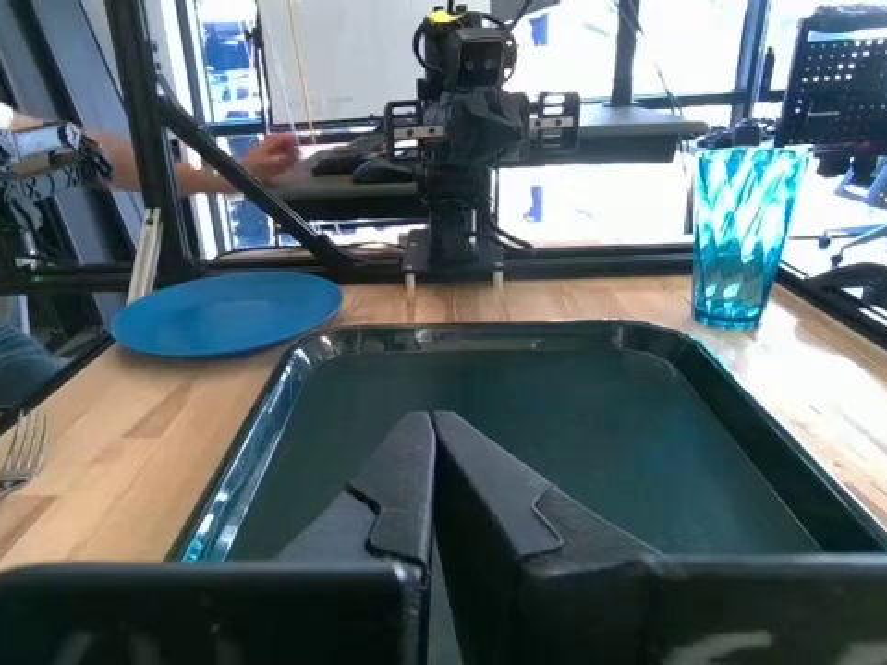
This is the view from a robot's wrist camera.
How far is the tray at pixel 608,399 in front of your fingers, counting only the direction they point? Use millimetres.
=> About 315 millimetres along the axis.
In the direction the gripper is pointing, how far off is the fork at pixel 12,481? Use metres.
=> 0.240 metres in the pointing direction.
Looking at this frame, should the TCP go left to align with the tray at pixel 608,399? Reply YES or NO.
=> NO
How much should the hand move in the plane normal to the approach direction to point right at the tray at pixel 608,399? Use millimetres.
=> In gripper coordinates, pointing the fingers straight at the tray at pixel 608,399 calls for a shift of 166 millimetres to the right and 152 millimetres down.
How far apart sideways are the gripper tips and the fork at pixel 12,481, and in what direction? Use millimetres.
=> For the fork at pixel 12,481: 256 millimetres to the left.
